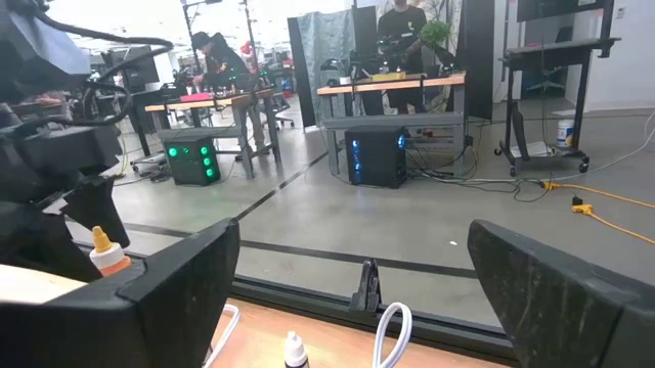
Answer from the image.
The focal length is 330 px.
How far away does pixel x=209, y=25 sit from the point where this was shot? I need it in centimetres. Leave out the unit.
369.6
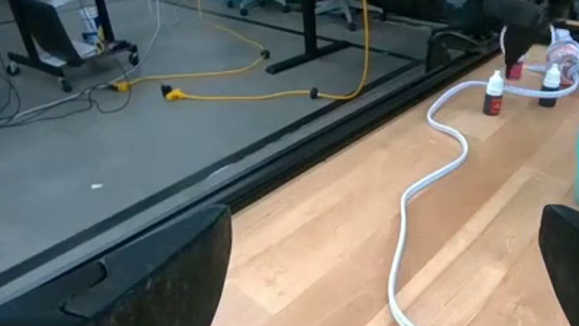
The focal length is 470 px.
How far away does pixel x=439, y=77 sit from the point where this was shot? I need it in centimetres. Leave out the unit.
56.9
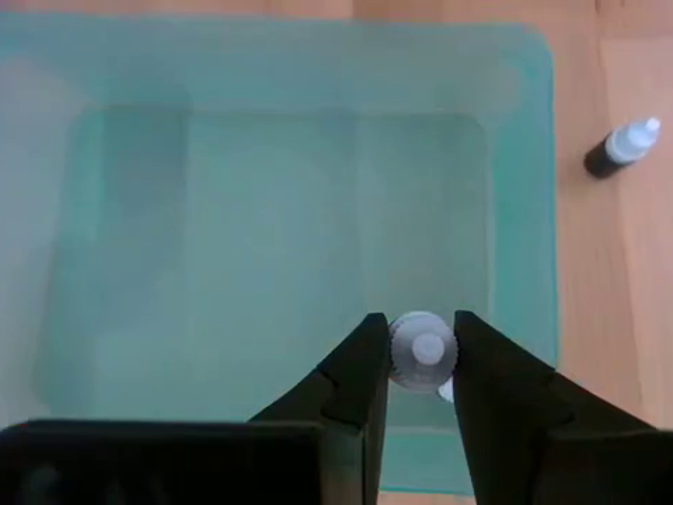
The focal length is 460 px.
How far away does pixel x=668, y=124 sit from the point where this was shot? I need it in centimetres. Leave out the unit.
24.5
